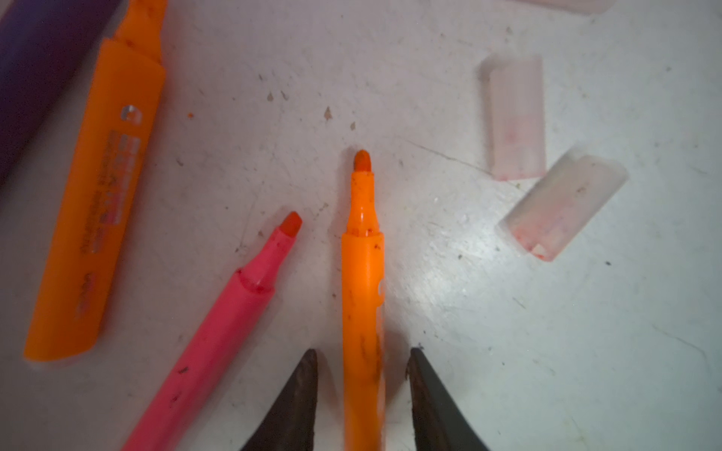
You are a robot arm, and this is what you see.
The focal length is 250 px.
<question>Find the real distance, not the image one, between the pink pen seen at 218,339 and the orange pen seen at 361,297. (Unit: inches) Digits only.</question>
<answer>1.9</answer>
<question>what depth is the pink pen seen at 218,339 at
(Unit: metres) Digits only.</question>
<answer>0.082</answer>
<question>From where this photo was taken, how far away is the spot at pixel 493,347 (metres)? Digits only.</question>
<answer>0.101</answer>
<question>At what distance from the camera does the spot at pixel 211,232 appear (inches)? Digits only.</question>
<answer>3.6</answer>
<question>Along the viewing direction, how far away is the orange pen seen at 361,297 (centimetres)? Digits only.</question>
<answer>8.1</answer>
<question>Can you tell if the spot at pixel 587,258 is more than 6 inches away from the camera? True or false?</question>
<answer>False</answer>
